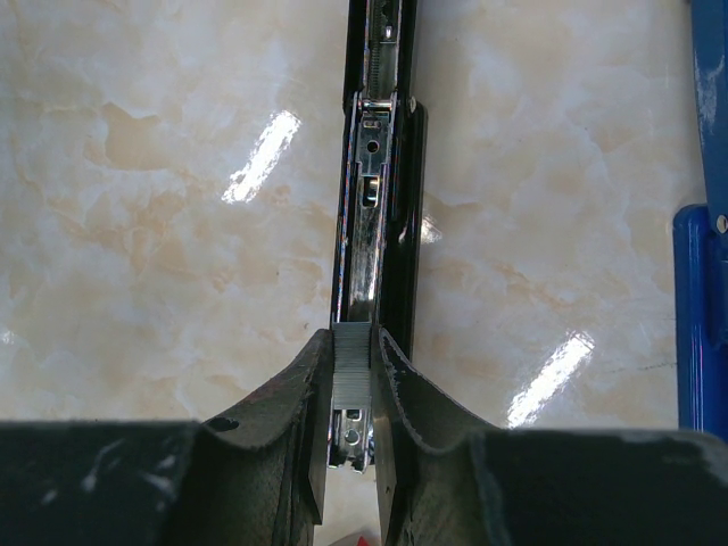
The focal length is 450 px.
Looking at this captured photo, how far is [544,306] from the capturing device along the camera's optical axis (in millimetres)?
177

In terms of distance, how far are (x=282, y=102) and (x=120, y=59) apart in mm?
83

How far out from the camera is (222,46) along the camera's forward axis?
0.631 ft

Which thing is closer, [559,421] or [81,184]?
[559,421]

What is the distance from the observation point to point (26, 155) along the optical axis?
22.0 centimetres

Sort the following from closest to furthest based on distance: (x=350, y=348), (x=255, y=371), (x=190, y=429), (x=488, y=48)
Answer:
(x=190, y=429)
(x=350, y=348)
(x=488, y=48)
(x=255, y=371)

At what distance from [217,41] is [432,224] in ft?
0.404

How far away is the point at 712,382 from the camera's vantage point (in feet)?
0.519

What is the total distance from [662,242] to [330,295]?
0.132 metres

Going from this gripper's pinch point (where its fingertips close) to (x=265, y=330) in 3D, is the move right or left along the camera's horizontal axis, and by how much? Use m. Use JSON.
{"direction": "left", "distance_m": 0.041}

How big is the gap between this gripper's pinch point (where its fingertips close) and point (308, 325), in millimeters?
54

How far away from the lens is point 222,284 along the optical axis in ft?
0.675

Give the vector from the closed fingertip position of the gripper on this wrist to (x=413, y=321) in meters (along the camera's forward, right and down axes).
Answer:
(0.027, 0.023, -0.003)

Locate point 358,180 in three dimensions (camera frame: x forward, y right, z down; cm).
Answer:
(15.6, -0.2, -3.4)

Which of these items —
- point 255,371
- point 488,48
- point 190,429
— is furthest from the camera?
point 255,371

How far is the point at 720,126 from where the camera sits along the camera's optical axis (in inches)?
5.50

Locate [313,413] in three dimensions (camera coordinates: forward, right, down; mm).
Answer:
(83, -9, 25)

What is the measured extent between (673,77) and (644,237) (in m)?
0.057

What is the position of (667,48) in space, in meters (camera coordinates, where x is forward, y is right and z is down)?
(0.158, 0.109, -0.082)

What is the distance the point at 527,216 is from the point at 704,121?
6.3 cm

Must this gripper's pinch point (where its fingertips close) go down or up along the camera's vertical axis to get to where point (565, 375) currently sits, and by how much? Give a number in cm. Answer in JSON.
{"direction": "down", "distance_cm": 2.0}

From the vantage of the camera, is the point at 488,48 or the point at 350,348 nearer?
the point at 350,348

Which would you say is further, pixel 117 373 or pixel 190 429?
pixel 117 373

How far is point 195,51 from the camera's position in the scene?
0.195 m

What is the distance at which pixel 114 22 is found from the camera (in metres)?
0.202

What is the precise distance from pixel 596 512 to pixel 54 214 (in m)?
0.261

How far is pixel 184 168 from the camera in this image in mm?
203
